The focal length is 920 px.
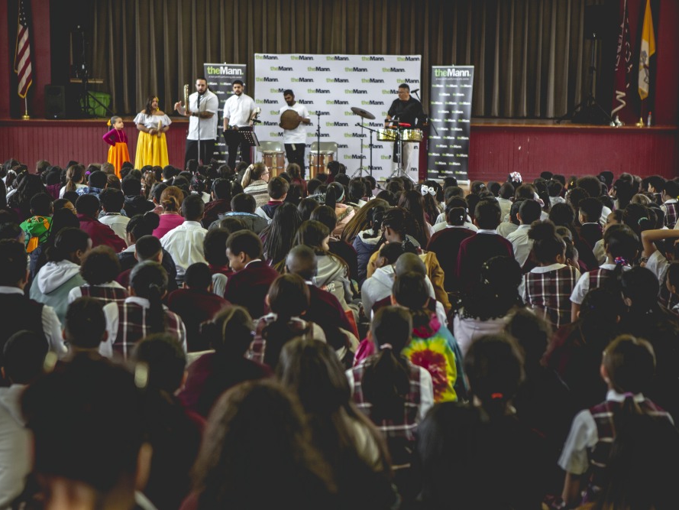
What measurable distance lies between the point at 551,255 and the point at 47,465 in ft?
12.2

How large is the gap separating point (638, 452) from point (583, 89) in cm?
1680

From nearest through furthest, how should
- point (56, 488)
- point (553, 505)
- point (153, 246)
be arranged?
1. point (56, 488)
2. point (553, 505)
3. point (153, 246)

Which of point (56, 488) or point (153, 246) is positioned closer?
point (56, 488)

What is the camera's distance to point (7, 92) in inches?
630

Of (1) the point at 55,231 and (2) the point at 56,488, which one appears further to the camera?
(1) the point at 55,231

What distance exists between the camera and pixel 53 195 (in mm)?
8898

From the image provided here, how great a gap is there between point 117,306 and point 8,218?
271 cm

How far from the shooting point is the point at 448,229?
241 inches

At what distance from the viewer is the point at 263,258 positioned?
5.29m

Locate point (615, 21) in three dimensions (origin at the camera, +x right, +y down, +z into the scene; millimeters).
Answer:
(4643, -3936, 15491)

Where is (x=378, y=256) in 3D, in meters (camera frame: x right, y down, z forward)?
(0.21, 0.01, 5.05)

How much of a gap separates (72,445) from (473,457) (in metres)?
1.28

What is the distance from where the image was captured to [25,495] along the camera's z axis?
6.55 ft

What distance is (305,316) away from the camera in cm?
399

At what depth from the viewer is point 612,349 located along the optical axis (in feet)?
9.35

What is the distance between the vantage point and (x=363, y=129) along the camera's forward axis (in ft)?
54.8

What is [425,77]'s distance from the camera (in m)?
18.4

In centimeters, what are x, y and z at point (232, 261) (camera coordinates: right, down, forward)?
(-53, 3, 456)

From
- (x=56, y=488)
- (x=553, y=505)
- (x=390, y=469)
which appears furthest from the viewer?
(x=553, y=505)

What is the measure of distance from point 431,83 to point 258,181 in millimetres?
9607

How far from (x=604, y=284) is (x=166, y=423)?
243 cm

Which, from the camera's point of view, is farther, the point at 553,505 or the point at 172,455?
the point at 553,505
